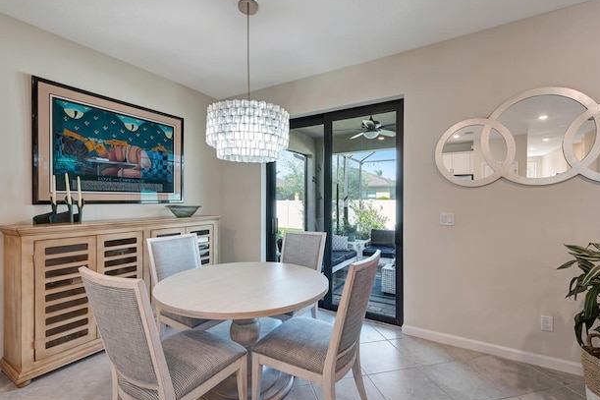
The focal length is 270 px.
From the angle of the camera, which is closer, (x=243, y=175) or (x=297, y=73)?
(x=297, y=73)

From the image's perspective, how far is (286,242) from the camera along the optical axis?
2.67 metres

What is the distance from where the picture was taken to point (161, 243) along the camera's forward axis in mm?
2257

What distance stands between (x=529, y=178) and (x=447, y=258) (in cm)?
89

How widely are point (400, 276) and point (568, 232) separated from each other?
132 centimetres

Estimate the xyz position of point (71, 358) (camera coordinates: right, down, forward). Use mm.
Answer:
(-1730, 1194, 2069)

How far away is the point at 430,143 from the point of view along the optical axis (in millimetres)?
2509

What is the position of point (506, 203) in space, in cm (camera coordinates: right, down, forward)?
(166, 3, 221)

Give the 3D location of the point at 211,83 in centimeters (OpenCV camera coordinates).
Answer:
(-108, -143, 332)

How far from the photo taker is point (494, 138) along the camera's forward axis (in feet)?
7.35

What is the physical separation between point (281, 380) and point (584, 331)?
2.19 m

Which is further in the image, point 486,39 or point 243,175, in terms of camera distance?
point 243,175

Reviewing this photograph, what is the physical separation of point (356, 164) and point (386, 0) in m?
1.53

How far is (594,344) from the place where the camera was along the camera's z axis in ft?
6.50

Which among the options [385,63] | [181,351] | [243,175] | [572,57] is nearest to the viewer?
[181,351]

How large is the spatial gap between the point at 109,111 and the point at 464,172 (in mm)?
3355

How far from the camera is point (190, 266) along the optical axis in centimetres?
242

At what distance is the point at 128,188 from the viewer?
280cm

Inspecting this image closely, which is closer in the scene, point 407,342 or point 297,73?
point 407,342

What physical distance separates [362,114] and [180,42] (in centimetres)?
191

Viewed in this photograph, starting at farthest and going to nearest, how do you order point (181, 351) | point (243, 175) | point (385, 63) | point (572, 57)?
point (243, 175)
point (385, 63)
point (572, 57)
point (181, 351)

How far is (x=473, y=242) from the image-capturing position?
7.67ft

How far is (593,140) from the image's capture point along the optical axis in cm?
194
